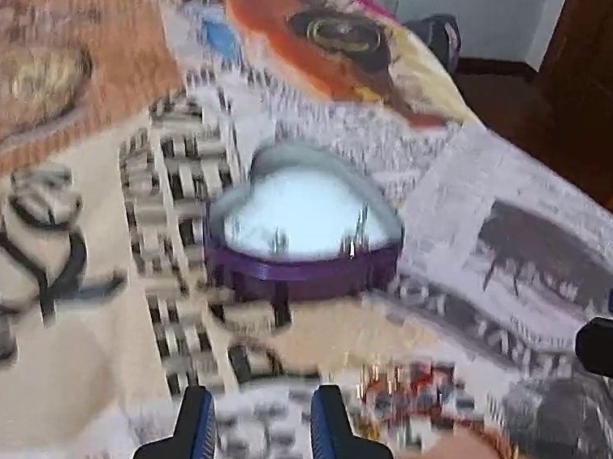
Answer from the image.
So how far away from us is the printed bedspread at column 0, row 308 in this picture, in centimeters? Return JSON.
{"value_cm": 24.5}
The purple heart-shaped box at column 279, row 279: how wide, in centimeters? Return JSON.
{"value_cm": 10.0}
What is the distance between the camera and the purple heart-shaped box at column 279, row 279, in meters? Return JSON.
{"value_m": 0.239}
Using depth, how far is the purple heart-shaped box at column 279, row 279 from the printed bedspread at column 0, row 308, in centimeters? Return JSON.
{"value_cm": 15.2}
